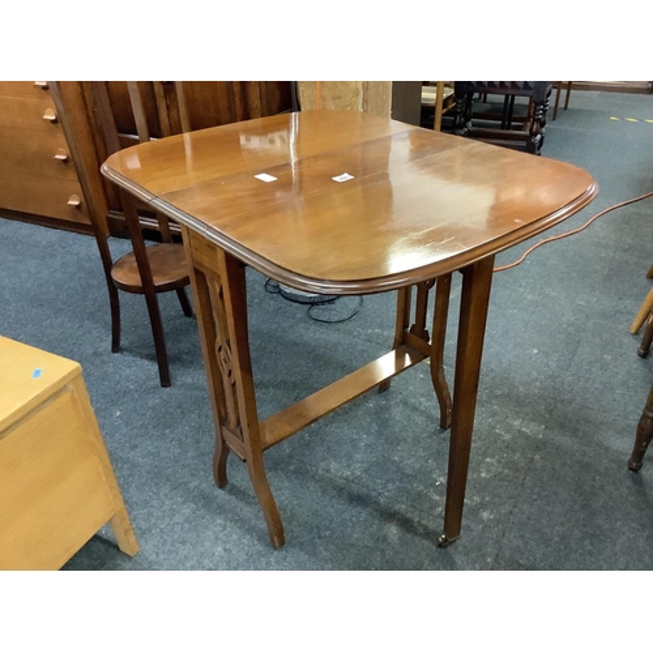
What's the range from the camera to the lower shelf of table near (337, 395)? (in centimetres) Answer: 192 centimetres
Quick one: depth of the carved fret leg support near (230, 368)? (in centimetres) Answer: 171 centimetres
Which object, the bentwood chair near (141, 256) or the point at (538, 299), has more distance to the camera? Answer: the point at (538, 299)
